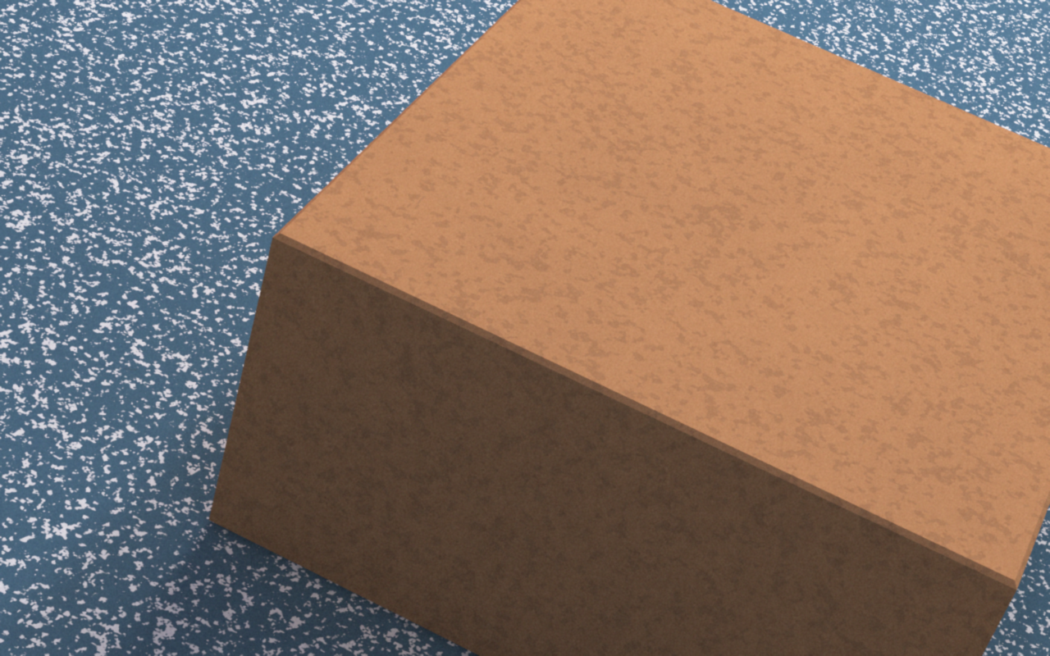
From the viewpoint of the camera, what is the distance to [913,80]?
57.6 centimetres

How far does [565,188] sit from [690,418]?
57 millimetres

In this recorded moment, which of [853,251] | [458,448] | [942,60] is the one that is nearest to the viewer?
[458,448]

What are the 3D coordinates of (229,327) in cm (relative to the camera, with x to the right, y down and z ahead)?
(-5.5, 0.0, 43.4)

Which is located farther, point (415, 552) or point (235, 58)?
point (235, 58)

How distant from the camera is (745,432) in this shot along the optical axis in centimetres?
34.6

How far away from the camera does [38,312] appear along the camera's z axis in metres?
0.42

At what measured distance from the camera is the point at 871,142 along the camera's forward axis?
1.384 feet

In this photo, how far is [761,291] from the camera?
1.233 feet

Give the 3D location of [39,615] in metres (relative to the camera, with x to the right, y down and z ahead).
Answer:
(-0.077, 0.045, 0.367)

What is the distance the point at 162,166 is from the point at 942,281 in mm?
165

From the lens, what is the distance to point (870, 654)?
13.79 inches

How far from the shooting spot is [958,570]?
13.24 inches

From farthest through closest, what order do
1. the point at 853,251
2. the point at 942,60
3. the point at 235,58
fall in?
the point at 942,60 > the point at 235,58 > the point at 853,251

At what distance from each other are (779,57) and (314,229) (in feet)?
0.39

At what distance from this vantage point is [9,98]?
1.557ft

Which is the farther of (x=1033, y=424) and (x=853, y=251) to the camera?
(x=853, y=251)

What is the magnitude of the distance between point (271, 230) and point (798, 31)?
0.18 m

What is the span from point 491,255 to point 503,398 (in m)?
0.03

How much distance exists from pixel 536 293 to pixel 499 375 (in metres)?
0.02

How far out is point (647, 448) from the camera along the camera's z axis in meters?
0.35

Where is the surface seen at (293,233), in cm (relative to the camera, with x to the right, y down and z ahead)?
(-3.6, -1.5, 35.7)
